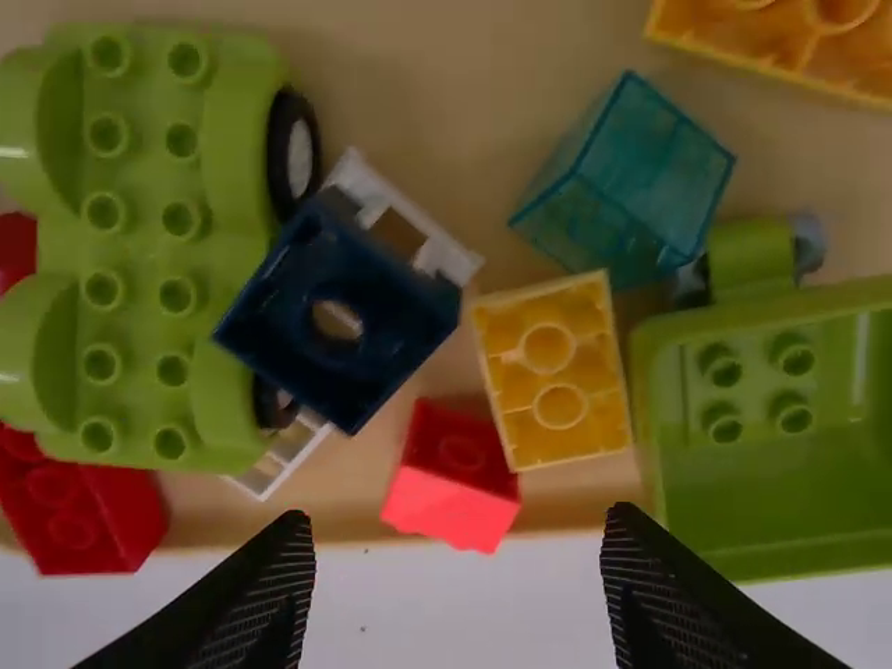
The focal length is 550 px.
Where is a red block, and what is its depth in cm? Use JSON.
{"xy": [453, 481], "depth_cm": 13.4}
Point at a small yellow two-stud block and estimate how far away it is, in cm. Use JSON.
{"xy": [554, 370], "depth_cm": 12.7}
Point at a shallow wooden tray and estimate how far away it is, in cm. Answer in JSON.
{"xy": [418, 70], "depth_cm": 12.6}
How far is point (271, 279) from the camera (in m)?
0.102
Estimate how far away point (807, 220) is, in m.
0.127
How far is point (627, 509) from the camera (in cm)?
8.7
